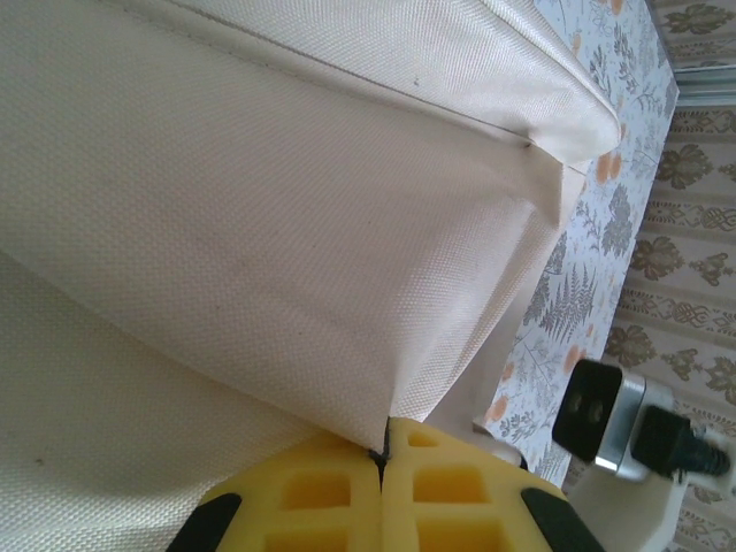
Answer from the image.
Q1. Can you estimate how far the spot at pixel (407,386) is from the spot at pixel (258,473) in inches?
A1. Looks like 1.7 inches.

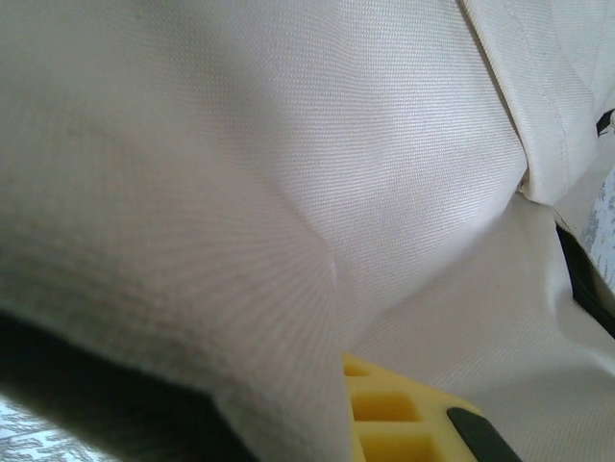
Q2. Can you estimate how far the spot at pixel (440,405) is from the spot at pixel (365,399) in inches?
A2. Looks like 0.5 inches.

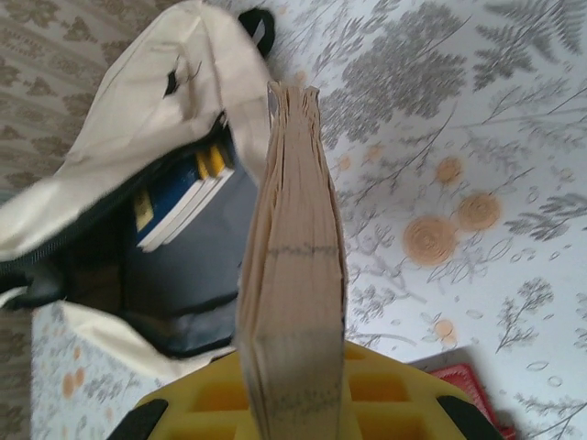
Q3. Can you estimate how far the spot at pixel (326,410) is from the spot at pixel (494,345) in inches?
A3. Looks like 9.2 inches.

